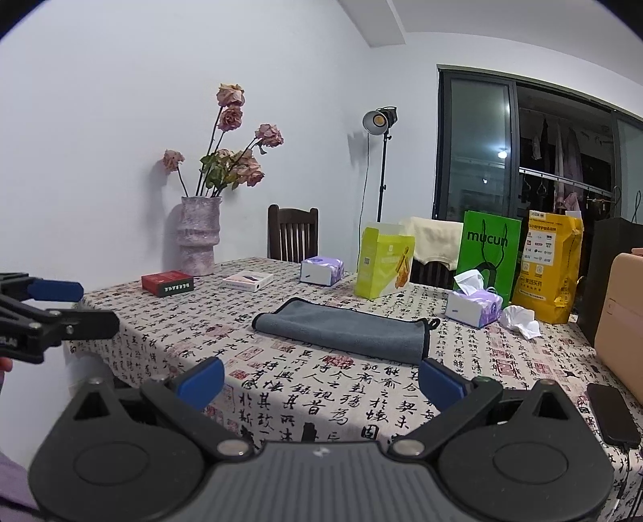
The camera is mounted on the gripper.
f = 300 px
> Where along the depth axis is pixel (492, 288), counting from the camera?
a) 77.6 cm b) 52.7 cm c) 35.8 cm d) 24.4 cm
a
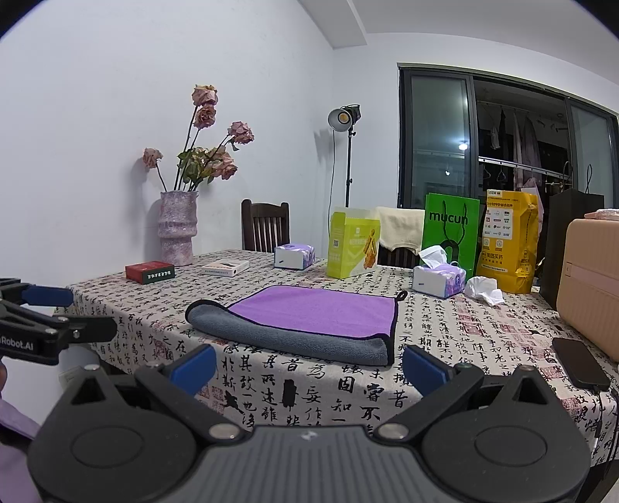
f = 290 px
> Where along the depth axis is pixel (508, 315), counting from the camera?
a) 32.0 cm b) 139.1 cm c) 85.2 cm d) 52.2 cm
d
